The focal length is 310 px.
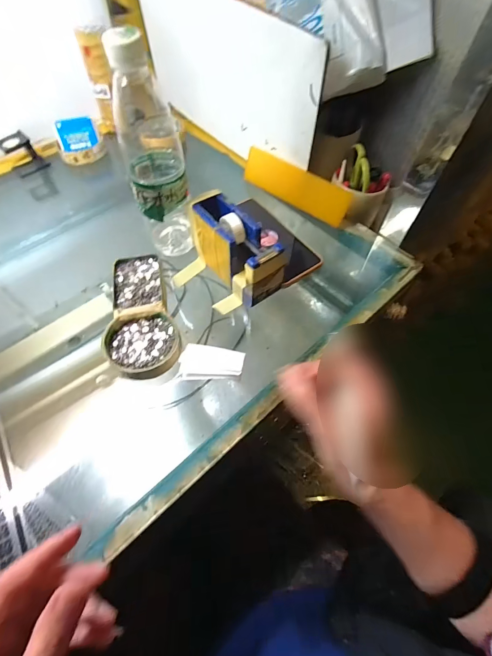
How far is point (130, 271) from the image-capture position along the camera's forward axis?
0.41 meters

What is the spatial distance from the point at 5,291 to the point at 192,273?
0.71 metres

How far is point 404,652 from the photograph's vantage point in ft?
0.63

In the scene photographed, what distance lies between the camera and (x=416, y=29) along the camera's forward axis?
349 mm

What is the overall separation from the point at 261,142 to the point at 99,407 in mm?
543

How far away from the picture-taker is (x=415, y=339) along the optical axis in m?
1.28

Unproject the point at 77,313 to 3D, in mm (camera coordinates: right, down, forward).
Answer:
(-323, -27, 594)

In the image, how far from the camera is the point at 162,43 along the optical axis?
22.11 inches

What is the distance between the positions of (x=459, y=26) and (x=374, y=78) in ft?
0.29

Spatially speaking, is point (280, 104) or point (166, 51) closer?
point (280, 104)

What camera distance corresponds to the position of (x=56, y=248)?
2.475 ft

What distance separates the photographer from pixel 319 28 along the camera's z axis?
381 mm

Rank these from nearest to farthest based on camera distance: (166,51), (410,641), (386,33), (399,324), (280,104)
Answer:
(410,641)
(386,33)
(280,104)
(166,51)
(399,324)

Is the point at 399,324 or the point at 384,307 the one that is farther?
the point at 399,324

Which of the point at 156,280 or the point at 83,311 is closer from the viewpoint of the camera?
the point at 156,280

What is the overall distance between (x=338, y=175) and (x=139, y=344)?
0.38 m

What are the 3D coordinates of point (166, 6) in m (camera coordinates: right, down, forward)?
(-0.129, -0.521, 0.502)

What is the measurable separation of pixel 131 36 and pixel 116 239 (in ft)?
2.21

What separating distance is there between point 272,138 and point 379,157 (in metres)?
0.17

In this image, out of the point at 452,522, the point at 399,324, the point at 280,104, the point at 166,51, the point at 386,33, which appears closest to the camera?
the point at 452,522

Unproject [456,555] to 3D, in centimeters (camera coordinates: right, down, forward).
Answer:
(17.4, 18.8, 25.6)

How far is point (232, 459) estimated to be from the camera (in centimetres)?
60.5

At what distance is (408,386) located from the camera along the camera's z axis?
1300mm
